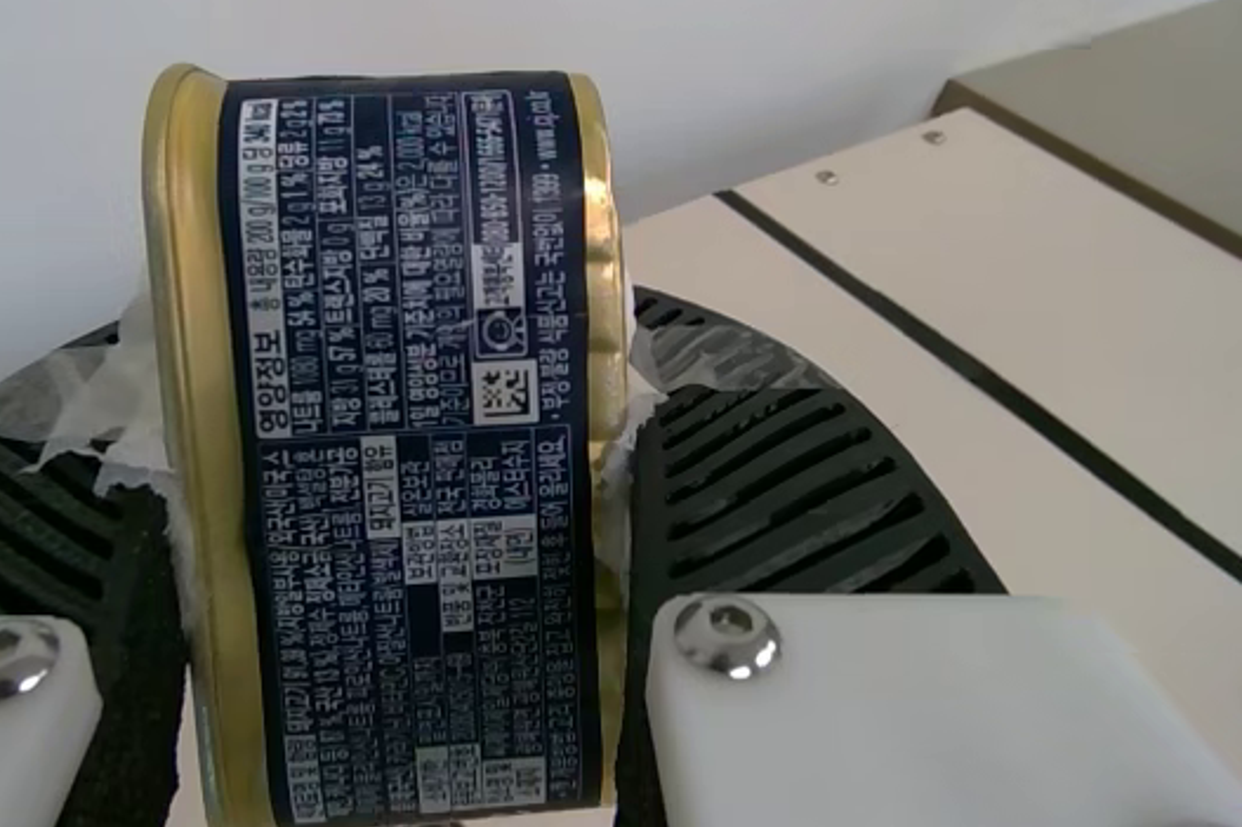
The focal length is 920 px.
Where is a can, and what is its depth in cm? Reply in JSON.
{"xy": [415, 455], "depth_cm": 9.6}
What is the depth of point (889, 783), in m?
0.058
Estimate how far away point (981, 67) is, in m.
0.739
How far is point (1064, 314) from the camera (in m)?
0.534
